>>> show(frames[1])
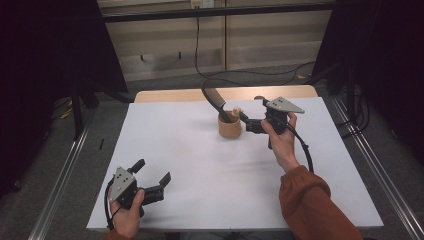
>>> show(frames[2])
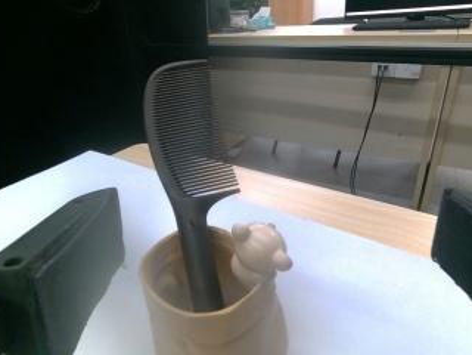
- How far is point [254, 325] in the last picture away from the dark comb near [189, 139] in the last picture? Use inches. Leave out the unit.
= 4.8
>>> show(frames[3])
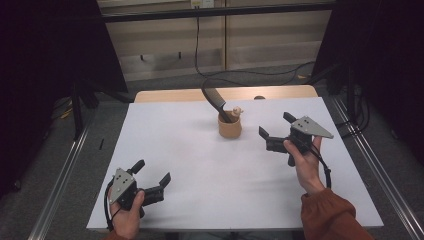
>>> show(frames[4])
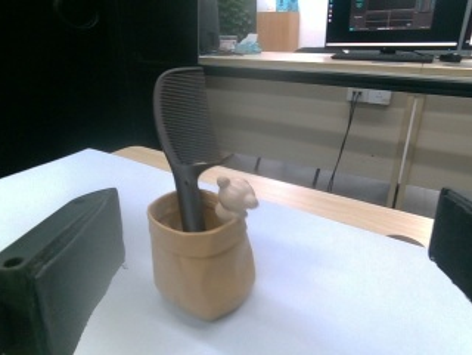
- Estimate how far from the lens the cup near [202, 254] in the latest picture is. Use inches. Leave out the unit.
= 8.8
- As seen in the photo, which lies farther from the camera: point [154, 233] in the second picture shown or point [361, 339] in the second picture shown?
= point [154, 233] in the second picture shown
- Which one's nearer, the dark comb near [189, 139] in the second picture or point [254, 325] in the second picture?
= point [254, 325] in the second picture
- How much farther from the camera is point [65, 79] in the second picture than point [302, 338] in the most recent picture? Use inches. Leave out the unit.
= 39.9
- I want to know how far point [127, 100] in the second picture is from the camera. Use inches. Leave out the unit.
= 57.8
